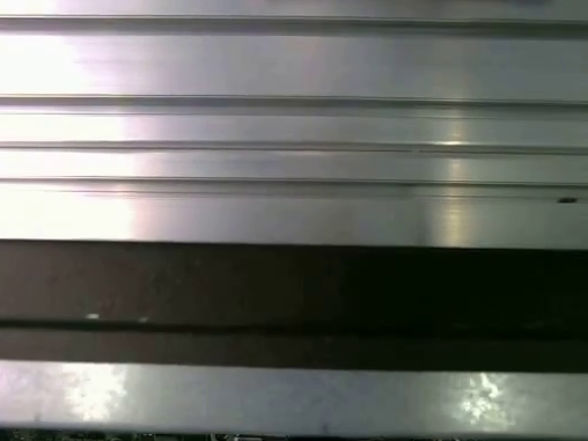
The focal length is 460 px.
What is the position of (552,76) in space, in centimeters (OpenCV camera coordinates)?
(12.6, -7.0, 22.9)

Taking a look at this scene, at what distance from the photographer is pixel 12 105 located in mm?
222

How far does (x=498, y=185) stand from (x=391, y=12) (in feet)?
0.326

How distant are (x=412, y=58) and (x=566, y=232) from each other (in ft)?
0.374

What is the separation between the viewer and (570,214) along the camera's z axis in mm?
229

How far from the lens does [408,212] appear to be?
0.228 metres

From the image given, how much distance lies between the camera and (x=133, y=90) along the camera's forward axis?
0.224 metres

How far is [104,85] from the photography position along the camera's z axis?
224 mm

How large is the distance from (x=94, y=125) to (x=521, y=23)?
0.214 m

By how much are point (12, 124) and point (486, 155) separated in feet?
0.765

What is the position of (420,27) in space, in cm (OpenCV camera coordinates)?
(6.2, -9.4, 22.9)

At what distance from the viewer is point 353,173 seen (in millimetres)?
228

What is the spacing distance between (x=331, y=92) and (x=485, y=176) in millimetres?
86

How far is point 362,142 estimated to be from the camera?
228mm

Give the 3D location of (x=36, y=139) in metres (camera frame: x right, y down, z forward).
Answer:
(-0.125, -0.039, 0.221)

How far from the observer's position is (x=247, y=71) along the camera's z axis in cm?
22.6

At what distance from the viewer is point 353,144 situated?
22.8 cm

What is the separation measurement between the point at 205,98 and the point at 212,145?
22mm
